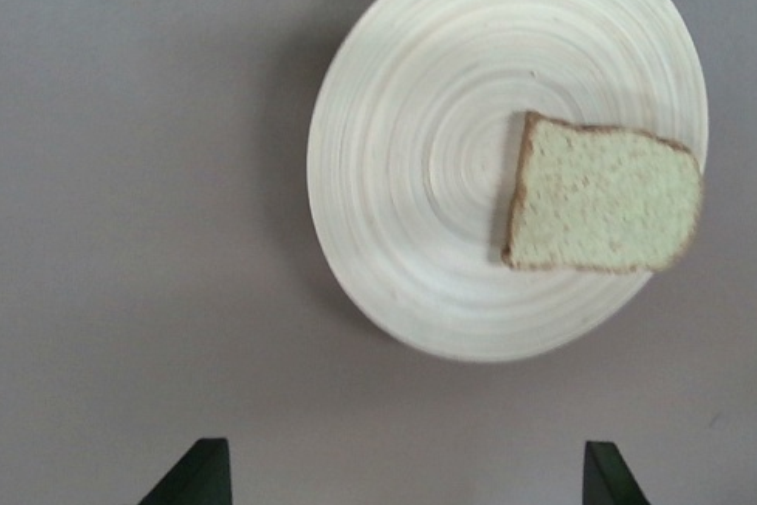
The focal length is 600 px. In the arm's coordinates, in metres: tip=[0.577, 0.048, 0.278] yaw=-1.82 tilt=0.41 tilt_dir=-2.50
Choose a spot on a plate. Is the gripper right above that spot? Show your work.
Plate: at (440, 166)
Spot straight below the gripper: (297, 209)
Gap right in the image ≈ 0.103 m
Gap up in the image ≈ 0.024 m
Image right, in the arm's axes = (cos(yaw), sin(yaw)) = (cos(-1.82), sin(-1.82)) = (-0.247, -0.969)
Image up, in the arm's axes = (-sin(yaw), cos(yaw)) = (0.969, -0.247)
Move = gap right × image right + gap up × image up = 0.103 × (-0.247, -0.969) + 0.024 × (0.969, -0.247) = (-0.002, -0.106) m
New position = tip + move = (0.577, 0.048) + (-0.002, -0.106) = (0.575, -0.058) m
Length of the move = √((-0.002)² + (-0.106)²) = 0.106 m
Lined up (within 0.02 m)? 0.106 ≥ 0.02, so no
